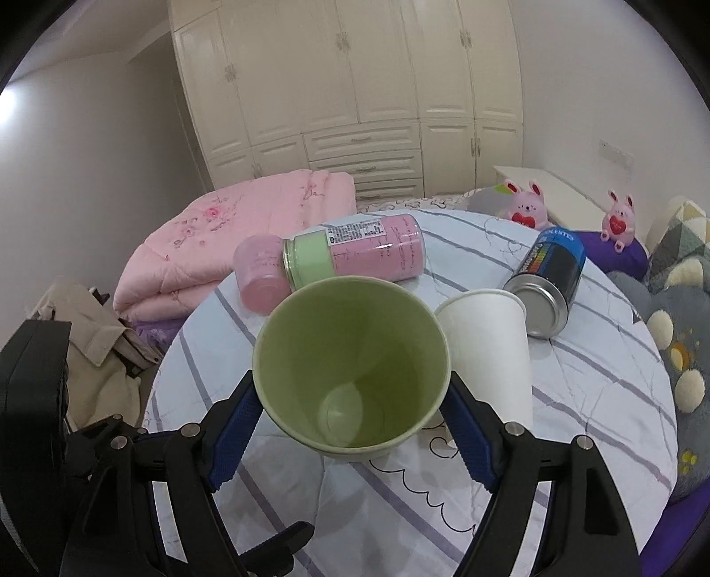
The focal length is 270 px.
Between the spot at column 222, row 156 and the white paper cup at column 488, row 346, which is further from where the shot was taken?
spot at column 222, row 156
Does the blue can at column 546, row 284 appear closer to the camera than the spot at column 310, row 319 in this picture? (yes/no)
no
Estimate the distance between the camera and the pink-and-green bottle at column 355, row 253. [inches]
9.8
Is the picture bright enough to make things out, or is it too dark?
Bright enough to see clearly
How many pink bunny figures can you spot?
Two
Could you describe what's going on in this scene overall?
A black gripper with blue pads is holding a green cup over a round table covered in a striped white cloth. A white cup, a dark blue can and a pink and green container lie or stand on the table. Behind it are folded pink bedding, plush toys and a large cream-coloured cabinet.
